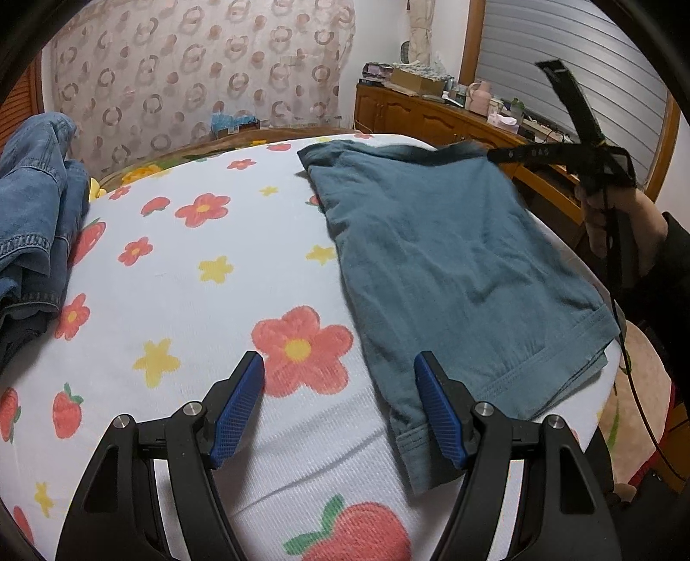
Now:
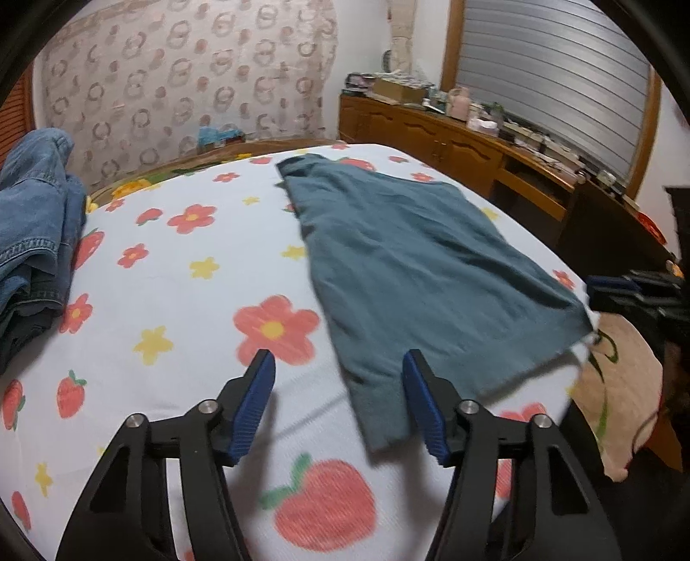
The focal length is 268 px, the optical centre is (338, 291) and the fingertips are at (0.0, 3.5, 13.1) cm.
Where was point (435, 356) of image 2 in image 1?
[477, 378]
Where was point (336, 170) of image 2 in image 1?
[364, 159]
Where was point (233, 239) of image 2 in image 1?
[250, 235]
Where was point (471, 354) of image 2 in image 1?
[513, 374]
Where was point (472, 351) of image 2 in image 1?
[514, 370]
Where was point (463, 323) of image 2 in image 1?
[504, 337]
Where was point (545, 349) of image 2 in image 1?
[577, 358]
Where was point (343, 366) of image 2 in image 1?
[380, 395]
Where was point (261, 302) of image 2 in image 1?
[284, 315]
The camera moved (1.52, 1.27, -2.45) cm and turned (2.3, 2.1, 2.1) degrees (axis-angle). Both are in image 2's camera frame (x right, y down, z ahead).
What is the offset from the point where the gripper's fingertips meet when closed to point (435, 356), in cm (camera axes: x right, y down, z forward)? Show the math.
In image 1: (477, 378)
Lens distortion: too large to triangulate
Estimated depth: about 14.5 cm
Right of the camera: about 5.6 cm
Down from the camera: about 3.8 cm
Offset = (right, down, depth) - fingertips = (5.6, 3.8, 14.5) - (0.0, 3.5, 13.1) = (5.6, 0.3, 1.4) cm
Between the fingers? no
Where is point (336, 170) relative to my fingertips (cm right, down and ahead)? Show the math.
In image 1: (364, 159)
Lens distortion: too large to triangulate
Estimated depth: about 28.2 cm
Right of the camera: about -0.3 cm
Down from the camera: about -13.7 cm
Offset = (right, down, depth) - fingertips = (-0.3, -13.7, 28.2) - (0.0, 3.5, 13.1) = (-0.3, -17.2, 15.1) cm
Between the fingers? no
